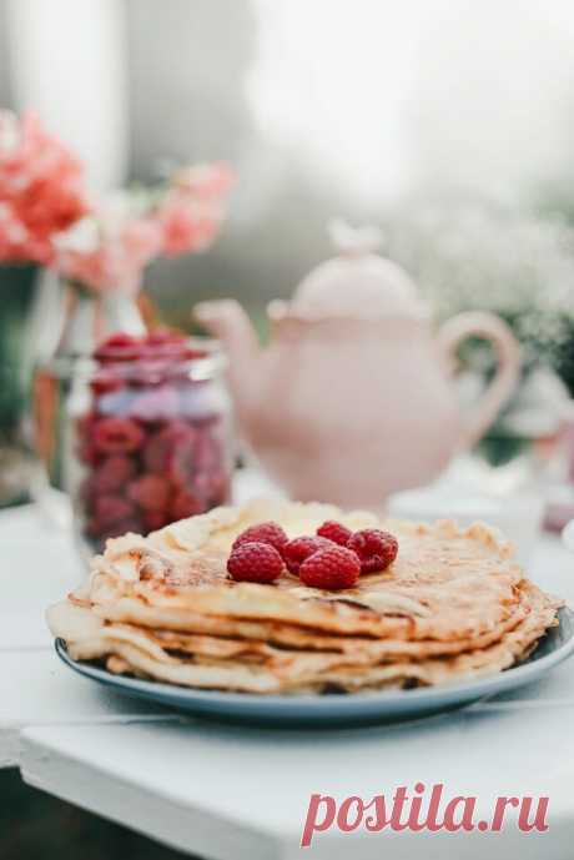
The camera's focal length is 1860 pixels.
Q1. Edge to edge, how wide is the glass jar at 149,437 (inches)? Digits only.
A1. 3.8

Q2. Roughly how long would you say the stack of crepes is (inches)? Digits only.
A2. 8.6

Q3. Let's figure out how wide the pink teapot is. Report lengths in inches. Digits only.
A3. 8.0

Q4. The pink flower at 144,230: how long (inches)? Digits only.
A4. 4.9

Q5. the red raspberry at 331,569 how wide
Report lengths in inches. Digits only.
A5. 0.8

